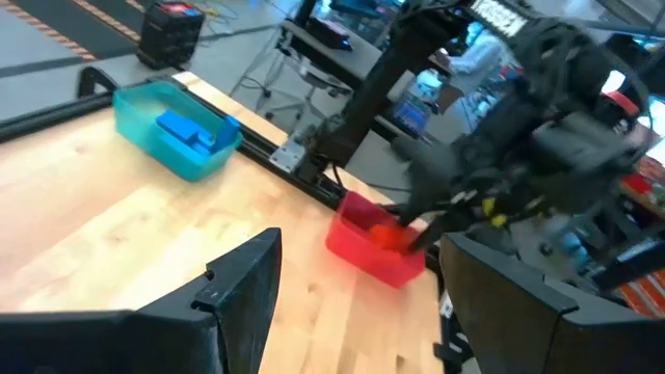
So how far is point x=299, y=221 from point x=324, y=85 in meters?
2.32 m

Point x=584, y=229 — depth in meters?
3.55 m

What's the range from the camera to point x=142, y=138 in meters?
0.56 m

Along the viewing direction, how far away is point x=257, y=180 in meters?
0.68 m

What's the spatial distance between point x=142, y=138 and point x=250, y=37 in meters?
3.84 m

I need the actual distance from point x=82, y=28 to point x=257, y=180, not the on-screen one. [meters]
2.56 m

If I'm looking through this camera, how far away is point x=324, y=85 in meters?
2.77 m

